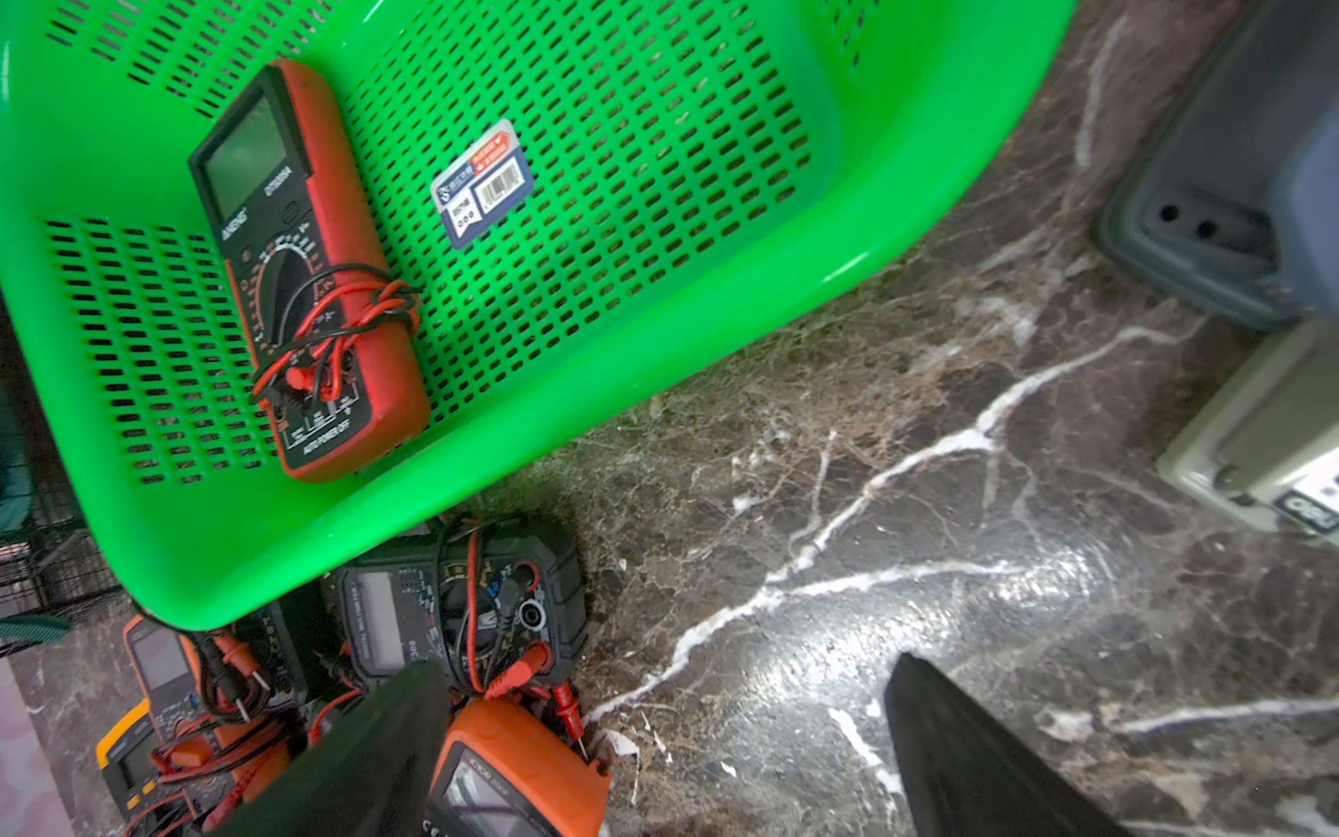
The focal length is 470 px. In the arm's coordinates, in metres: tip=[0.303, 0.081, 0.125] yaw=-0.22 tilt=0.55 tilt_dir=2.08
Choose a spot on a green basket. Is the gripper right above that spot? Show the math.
Green basket: at (616, 376)
Going straight down, the gripper lands at: (767, 529)
Gap right in the image: about -0.018 m
Gap up in the image: about 0.058 m
Image right, in the arm's axes = (cos(yaw), sin(yaw)) = (cos(-0.22), sin(-0.22)) = (0.976, -0.218)
Image up, in the arm's axes = (-sin(yaw), cos(yaw)) = (0.218, 0.976)
Move = gap right * image right + gap up * image up = -0.018 * (0.976, -0.218) + 0.058 * (0.218, 0.976) = (-0.005, 0.061) m
Goal = tip + move = (0.303, 0.081) + (-0.005, 0.061) = (0.298, 0.142) m
Length of the move = sqrt((-0.005)^2 + 0.061^2) = 0.061 m
Lined up (within 0.02 m)? 0.061 >= 0.02, so no
